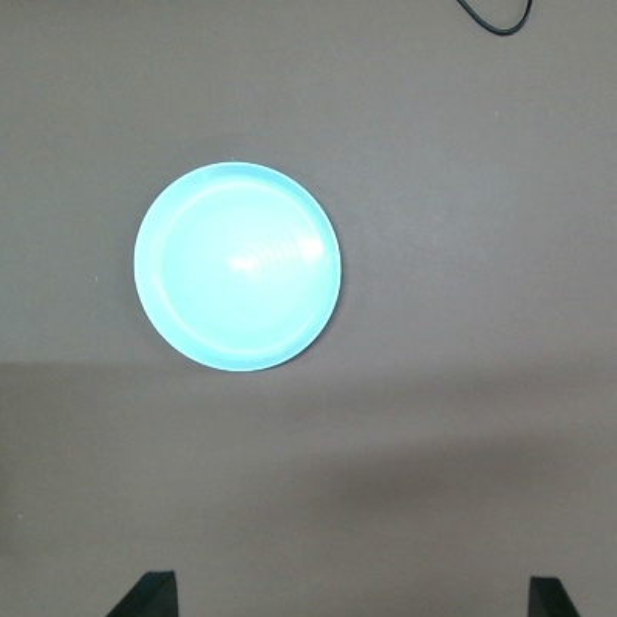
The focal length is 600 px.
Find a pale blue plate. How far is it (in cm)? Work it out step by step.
Location: (237, 269)
Edges: (238, 163), (238, 370)
Span in the image = 370 − 163 = 207 px
Actual span ≈ 18.6 cm
Distance from the camera = focal length × actual span ÷ span in the image = 600 × 18.6 ÷ 207 = 53.9 cm
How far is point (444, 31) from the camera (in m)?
0.528
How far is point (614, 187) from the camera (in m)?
0.549
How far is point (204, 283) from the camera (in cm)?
54.7
